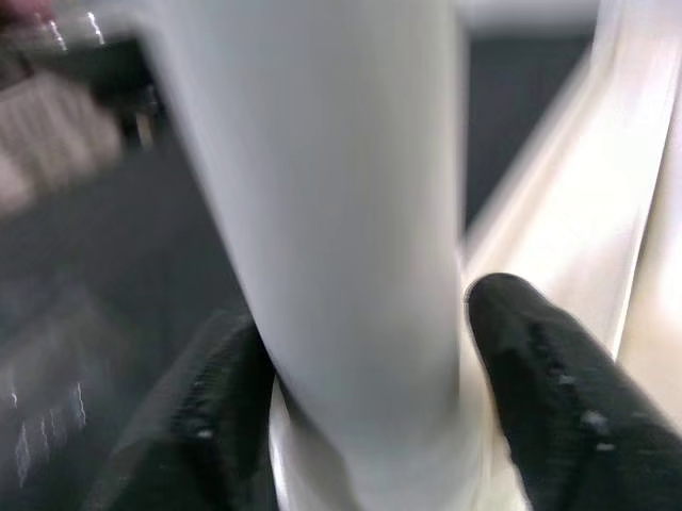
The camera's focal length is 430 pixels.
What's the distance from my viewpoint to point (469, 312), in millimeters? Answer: 85
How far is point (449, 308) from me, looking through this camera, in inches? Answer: 2.9
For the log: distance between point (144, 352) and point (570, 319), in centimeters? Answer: 17.3
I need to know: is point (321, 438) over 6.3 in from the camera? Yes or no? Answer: no
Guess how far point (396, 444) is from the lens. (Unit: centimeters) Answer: 8.1
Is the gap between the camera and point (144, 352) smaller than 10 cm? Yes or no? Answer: no
